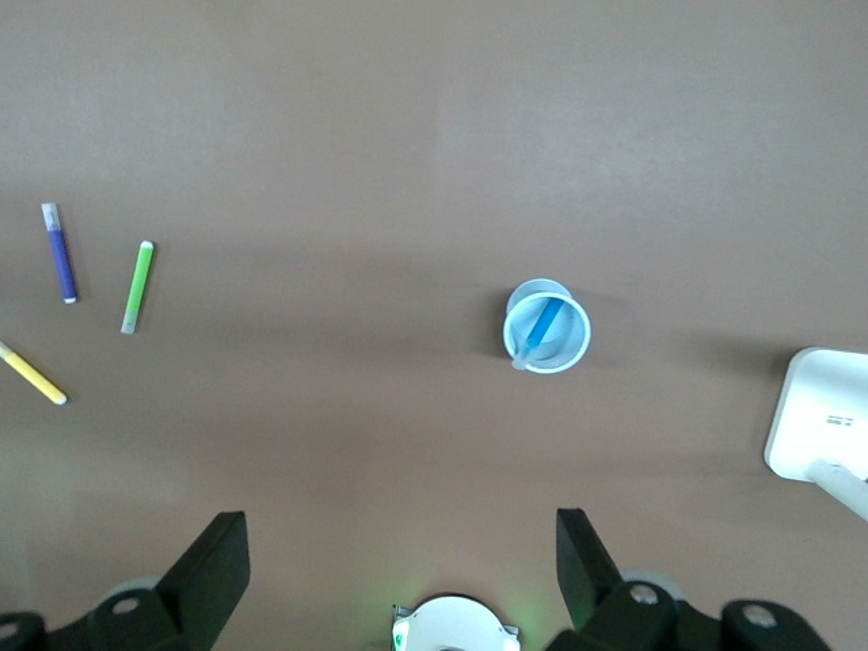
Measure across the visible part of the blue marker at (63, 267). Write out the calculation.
Real size ~ 13.2 cm
Edge pixels: (49, 204), (71, 303)
Apparent size = sqrt((71 - 49)**2 + (303 - 204)**2) = 101 px
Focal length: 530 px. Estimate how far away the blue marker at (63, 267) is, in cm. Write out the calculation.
Depth = focal length * real size / apparent size = 530 * 13.2 / 101 = 69.3 cm
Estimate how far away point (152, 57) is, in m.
0.628
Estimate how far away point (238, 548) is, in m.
0.143
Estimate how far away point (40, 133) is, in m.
0.666
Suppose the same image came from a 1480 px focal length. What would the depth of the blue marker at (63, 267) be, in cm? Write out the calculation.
Depth = focal length * real size / apparent size = 1480 * 13.2 / 101 = 193.4 cm
